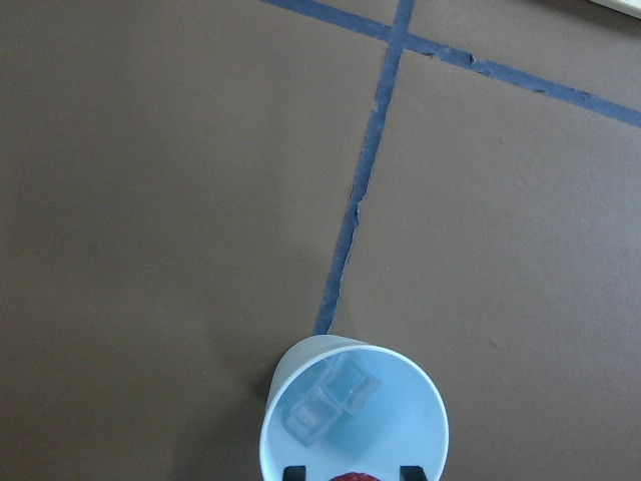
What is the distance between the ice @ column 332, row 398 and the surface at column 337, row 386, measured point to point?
7 millimetres
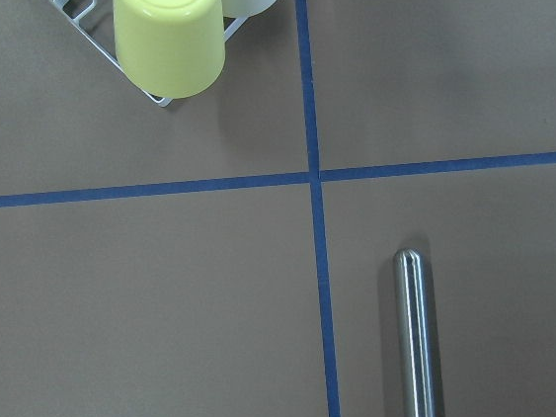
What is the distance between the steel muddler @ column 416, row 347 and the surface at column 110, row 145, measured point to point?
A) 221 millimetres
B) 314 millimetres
B)
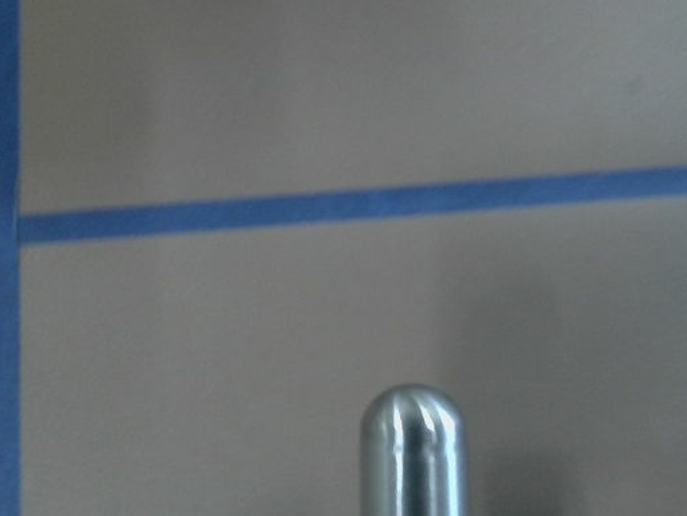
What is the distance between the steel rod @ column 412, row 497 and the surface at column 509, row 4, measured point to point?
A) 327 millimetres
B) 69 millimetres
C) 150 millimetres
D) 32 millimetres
C)
